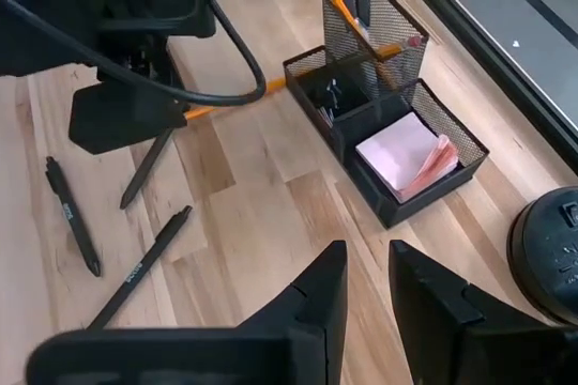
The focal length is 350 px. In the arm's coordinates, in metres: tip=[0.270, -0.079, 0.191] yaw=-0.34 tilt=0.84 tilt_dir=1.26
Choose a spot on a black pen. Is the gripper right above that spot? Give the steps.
Black pen: at (56, 175)
Where the gripper would land: (359, 328)
Error right in the image ≈ -0.293 m
Error up in the image ≈ 0.134 m
Image right, in the arm's axes = (cos(yaw), sin(yaw)) = (cos(-0.34), sin(-0.34)) = (0.943, -0.333)
Image up, in the arm's axes = (-sin(yaw), cos(yaw)) = (0.333, 0.943)
Move = error right × image right + error up × image up = -0.293 × (0.943, -0.333) + 0.134 × (0.333, 0.943) = (-0.232, 0.224) m
Target = tip + move = (0.270, -0.079) + (-0.232, 0.224) = (0.038, 0.145) m
Length of the move = √((-0.232)² + 0.224²) = 0.322 m
Lined up (within 0.02 m)? 0.322 ≥ 0.02, so no
